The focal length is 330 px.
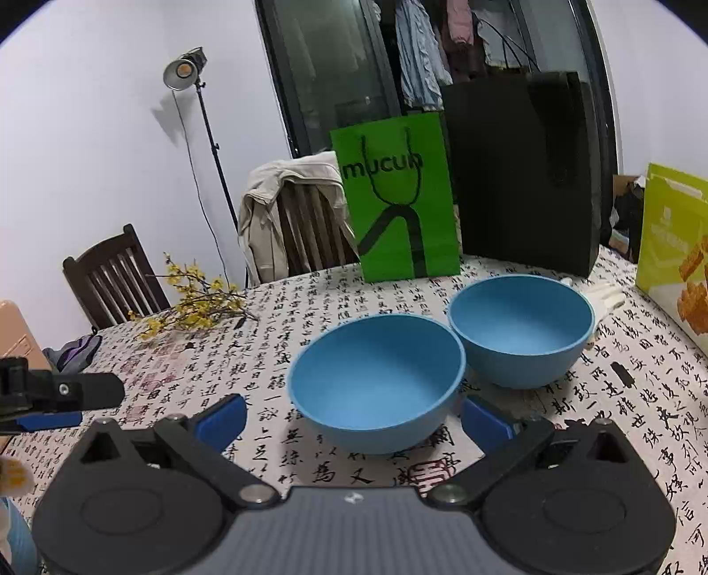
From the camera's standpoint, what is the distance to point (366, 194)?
0.510 m

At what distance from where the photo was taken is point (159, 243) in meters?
1.331

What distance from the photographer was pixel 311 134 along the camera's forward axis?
1768mm

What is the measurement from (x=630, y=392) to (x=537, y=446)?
0.966 feet

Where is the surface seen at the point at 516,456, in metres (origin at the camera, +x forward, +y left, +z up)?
(0.066, -0.038, -0.032)

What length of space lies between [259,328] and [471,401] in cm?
46.2

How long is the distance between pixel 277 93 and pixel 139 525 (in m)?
2.103

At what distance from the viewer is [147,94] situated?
1.169 meters

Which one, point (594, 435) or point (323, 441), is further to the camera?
point (323, 441)

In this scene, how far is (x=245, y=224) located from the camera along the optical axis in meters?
1.199

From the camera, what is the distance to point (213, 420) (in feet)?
0.342

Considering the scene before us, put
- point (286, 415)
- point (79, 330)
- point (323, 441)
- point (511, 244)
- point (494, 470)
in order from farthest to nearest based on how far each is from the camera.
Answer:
1. point (79, 330)
2. point (511, 244)
3. point (286, 415)
4. point (323, 441)
5. point (494, 470)

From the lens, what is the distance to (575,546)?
3.4cm

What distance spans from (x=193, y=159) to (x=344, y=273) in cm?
156.8

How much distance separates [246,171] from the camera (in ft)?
5.388

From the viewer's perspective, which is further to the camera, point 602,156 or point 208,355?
point 602,156

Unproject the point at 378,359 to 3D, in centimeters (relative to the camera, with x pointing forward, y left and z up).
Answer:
(34.5, -2.5, -4.2)

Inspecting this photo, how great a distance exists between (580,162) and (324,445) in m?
0.508

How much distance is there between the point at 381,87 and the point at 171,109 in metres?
1.244

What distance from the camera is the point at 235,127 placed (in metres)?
1.516

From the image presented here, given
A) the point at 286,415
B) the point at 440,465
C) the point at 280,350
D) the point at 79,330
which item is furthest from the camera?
the point at 79,330

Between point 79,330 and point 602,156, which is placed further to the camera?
point 602,156

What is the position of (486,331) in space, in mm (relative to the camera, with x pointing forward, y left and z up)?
(357, -151, -13)
